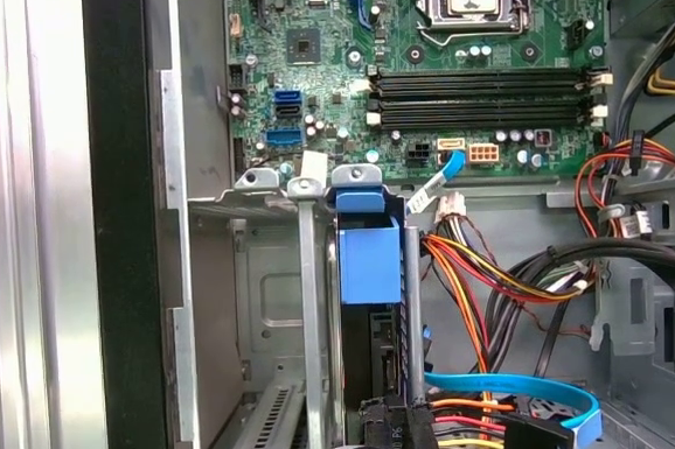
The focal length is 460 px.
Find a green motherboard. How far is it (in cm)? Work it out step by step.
Position in the image: (392, 65)
Endpoints: (229, 72), (604, 72)
Size in pixels = 604 - 229 = 375 px
Physical size ≈ 23.9 cm
Distance from the camera = focal length · physical size / size in pixels = 460 · 23.9 / 375 = 29.3 cm
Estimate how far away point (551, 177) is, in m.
0.310
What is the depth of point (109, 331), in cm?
14.4
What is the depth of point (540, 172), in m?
0.306
